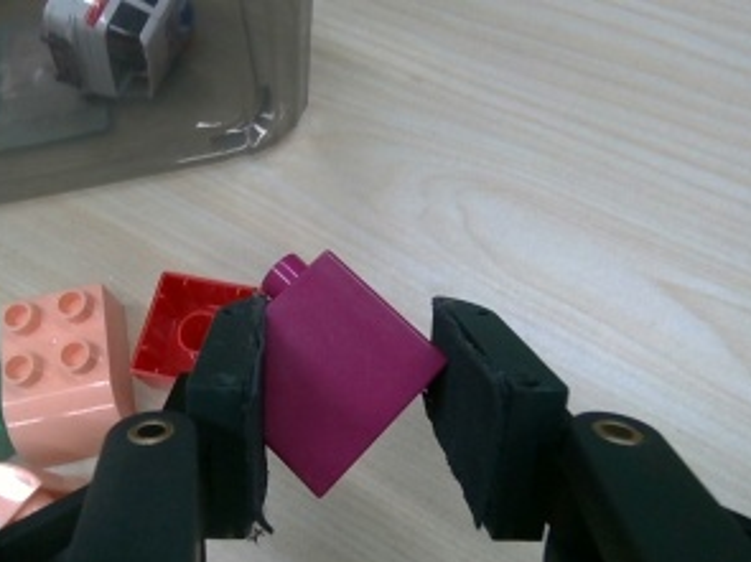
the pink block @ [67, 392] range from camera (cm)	15.5
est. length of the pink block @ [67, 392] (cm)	5.0
